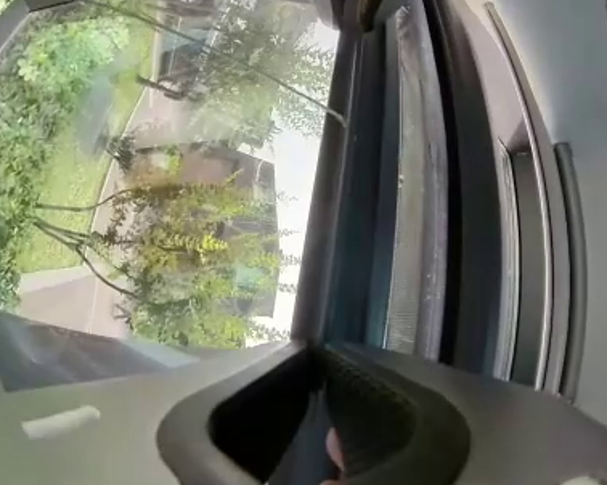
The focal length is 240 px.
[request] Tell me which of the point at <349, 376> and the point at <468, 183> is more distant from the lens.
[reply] point at <468, 183>
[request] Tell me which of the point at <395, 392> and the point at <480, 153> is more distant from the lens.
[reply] point at <480, 153>
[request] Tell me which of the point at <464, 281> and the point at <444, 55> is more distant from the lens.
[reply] point at <444, 55>
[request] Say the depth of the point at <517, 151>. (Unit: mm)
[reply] 577
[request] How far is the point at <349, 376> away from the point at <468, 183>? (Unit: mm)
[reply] 158
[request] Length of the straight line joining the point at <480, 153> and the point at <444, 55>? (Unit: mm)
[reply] 126
